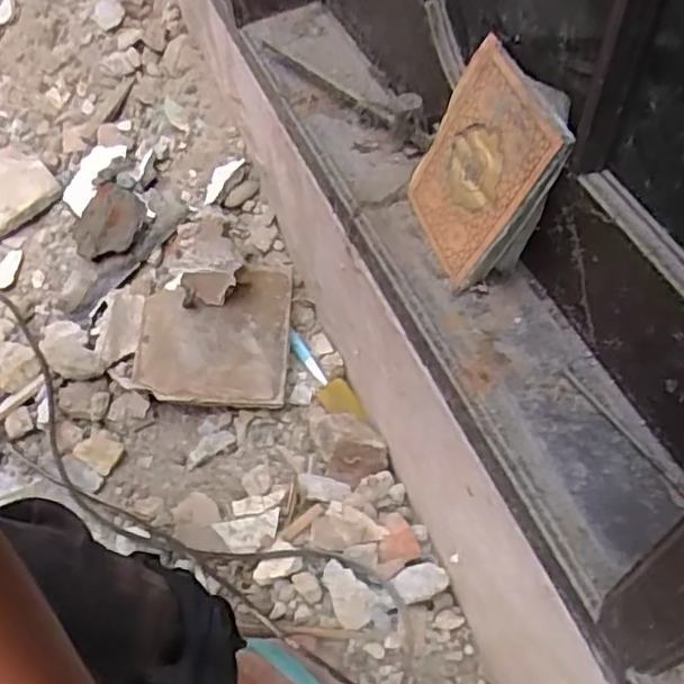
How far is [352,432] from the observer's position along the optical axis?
85.9 centimetres

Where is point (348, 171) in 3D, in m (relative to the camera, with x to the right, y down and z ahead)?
(0.006, -0.161, 0.668)

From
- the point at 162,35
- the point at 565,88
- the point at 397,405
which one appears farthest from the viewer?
the point at 162,35

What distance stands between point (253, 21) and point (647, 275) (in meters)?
0.56

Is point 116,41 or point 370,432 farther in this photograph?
point 116,41

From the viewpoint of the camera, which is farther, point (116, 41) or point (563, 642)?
point (116, 41)

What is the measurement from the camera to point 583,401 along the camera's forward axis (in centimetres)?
52.6

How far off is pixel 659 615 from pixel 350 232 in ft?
1.35

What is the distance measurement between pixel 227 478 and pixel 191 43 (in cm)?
67.6

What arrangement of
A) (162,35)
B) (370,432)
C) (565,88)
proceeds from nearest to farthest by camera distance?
(565,88), (370,432), (162,35)

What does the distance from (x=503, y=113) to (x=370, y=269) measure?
190 millimetres

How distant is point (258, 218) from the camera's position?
1.04 metres

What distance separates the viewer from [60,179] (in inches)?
45.31

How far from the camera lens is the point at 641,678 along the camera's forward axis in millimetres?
423

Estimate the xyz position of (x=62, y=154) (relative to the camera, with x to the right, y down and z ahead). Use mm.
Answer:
(-477, -320, 1208)

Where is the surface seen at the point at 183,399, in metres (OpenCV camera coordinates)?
(-0.203, 0.075, 0.911)

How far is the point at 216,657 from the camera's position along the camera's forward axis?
522 millimetres

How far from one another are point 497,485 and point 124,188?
751mm

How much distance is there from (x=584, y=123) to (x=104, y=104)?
1021mm

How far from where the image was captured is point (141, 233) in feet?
3.38

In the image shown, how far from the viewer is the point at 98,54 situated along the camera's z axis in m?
1.21

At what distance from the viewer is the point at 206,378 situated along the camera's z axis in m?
0.92

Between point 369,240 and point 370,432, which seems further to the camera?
point 370,432
